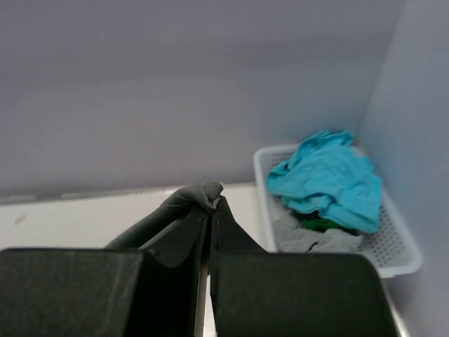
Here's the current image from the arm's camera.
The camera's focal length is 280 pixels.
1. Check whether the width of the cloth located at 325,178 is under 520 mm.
Yes
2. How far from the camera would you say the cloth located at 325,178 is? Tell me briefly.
The z-distance from the camera to the cloth located at 325,178 is 587 mm.
